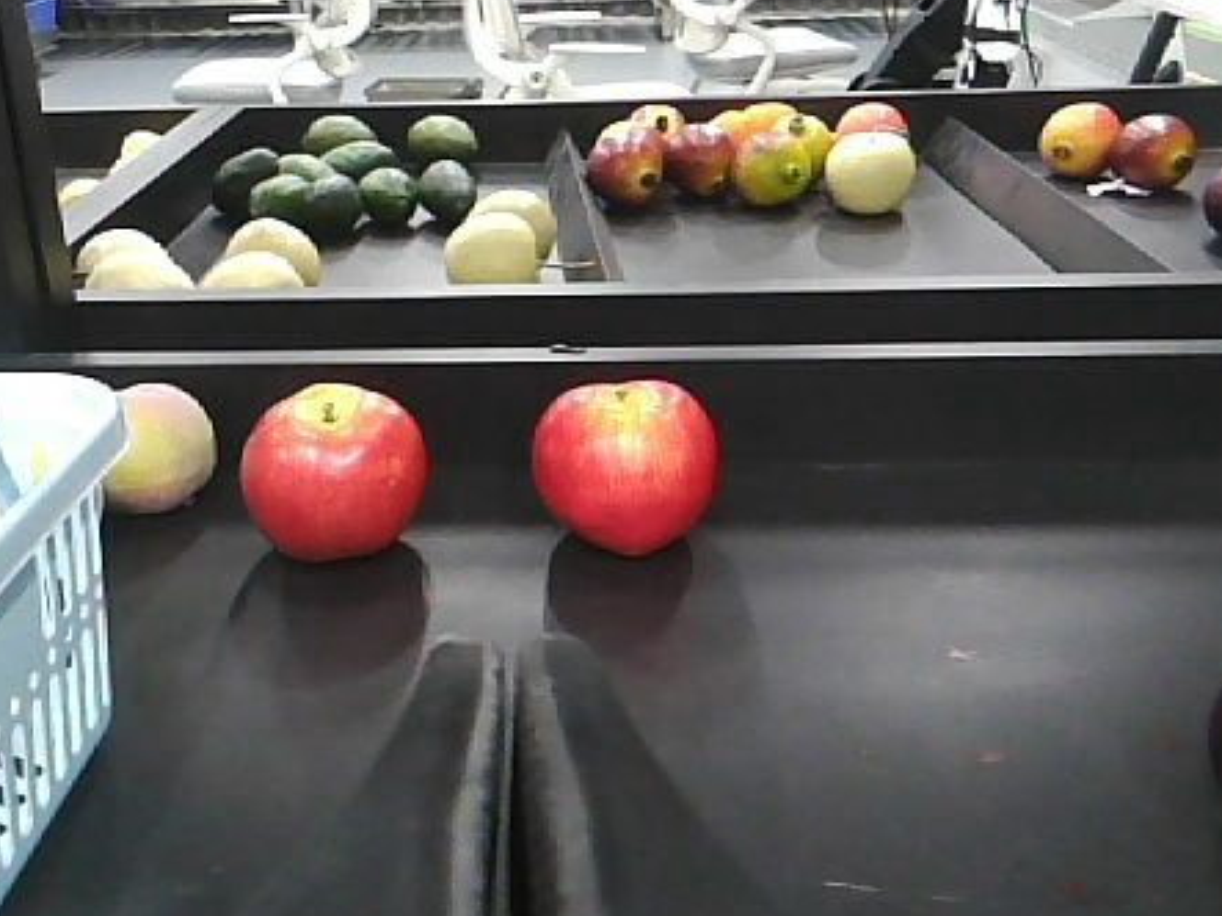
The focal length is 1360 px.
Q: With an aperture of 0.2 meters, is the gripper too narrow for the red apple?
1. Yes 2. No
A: 2. No
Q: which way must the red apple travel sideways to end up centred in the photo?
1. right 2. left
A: 1. right
